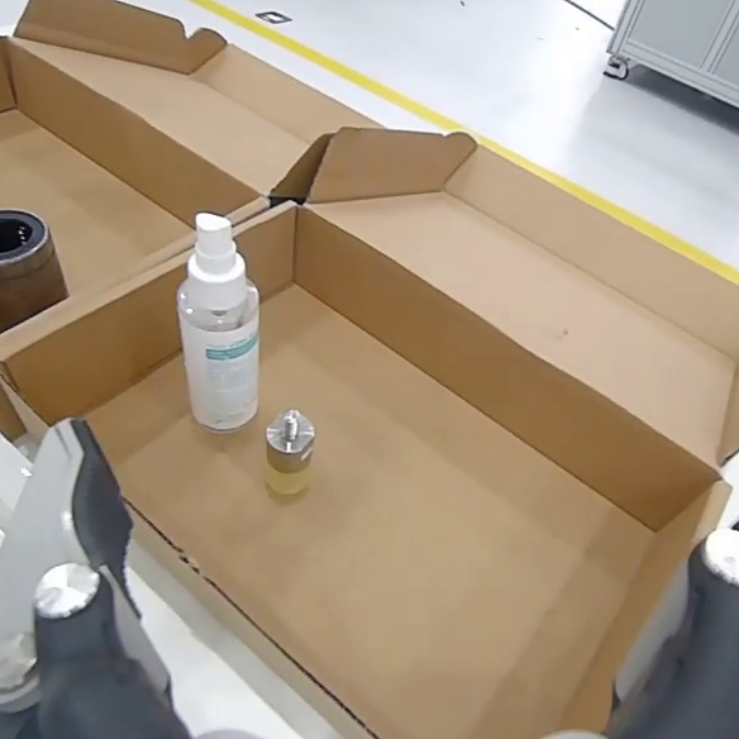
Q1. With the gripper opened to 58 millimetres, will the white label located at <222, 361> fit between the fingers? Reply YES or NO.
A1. YES.

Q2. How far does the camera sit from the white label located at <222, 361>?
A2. About 31.9 centimetres.

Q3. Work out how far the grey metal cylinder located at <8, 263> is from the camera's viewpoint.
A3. About 32.8 centimetres.

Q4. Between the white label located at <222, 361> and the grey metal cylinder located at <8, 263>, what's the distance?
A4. About 13.4 centimetres.

